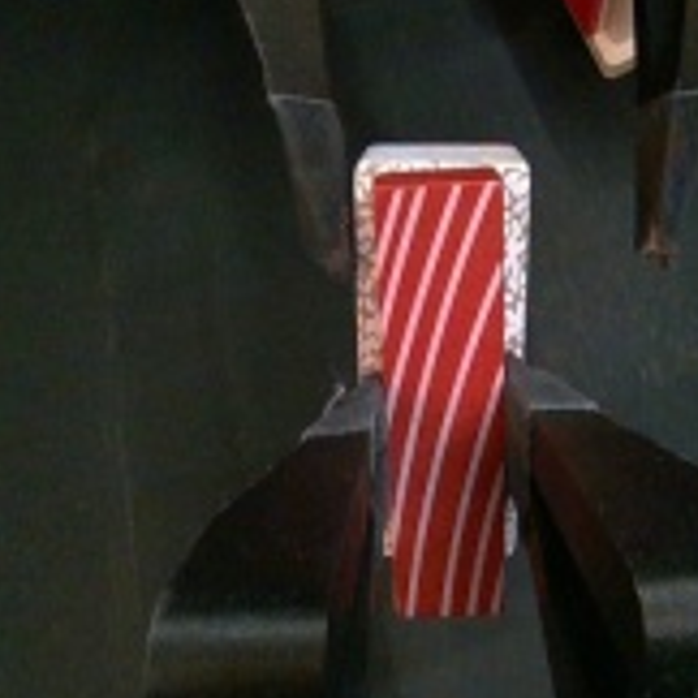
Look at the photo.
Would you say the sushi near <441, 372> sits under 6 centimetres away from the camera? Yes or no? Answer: No.
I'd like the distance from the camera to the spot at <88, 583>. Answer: Somewhere near 29.6 centimetres.
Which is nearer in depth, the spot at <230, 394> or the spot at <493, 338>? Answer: the spot at <493, 338>
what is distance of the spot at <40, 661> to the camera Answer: I'd say 28.9 centimetres.
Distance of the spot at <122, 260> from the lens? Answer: I'd estimate 34.1 centimetres.
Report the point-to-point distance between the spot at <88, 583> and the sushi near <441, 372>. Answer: Looks like 22.2 centimetres.
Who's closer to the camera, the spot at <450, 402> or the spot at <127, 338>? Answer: The spot at <450, 402> is in front.
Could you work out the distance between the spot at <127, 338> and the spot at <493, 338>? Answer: About 24.2 centimetres.
